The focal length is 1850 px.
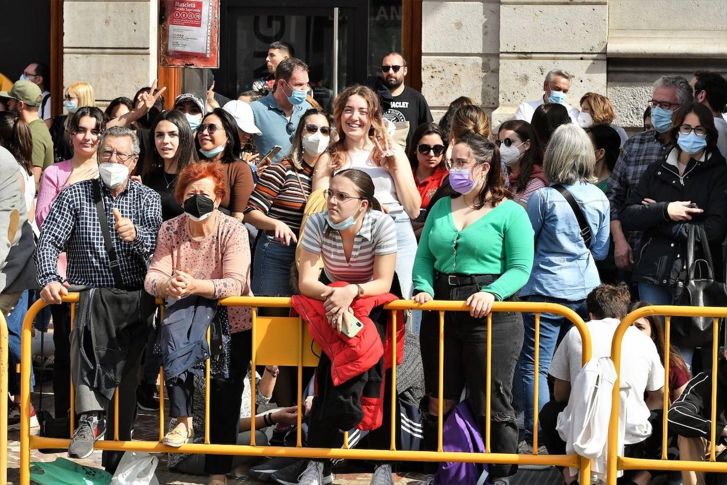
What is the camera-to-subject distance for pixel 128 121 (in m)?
14.8

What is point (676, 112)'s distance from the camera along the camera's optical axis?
12140mm

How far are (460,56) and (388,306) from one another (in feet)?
31.2

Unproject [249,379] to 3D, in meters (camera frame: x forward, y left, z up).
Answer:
(12.10, 0.75, -0.89)

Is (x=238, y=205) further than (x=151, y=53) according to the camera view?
No

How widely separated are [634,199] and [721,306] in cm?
231

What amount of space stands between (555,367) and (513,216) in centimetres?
82

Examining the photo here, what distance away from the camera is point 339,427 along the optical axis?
9370 mm

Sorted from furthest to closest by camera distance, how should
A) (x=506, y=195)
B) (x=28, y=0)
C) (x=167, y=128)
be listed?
(x=28, y=0)
(x=167, y=128)
(x=506, y=195)

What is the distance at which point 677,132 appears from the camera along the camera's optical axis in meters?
12.0

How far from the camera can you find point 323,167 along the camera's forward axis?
11.3m

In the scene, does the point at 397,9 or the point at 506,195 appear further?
the point at 397,9

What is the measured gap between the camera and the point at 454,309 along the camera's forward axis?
9.24 metres

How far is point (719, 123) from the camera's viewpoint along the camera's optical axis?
12714mm

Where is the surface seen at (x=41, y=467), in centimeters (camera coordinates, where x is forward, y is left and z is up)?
(1021, 178, -124)

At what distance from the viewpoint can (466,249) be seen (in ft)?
31.5

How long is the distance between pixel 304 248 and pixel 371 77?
7448mm

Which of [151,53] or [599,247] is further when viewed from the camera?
[151,53]

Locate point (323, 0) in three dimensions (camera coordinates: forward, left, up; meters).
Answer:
(20.30, 0.44, 2.64)

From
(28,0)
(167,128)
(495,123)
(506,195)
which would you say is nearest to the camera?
(506,195)

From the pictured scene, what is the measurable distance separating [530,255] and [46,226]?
8.47 feet

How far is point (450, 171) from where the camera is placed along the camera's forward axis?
976cm

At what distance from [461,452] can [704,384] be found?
127 cm
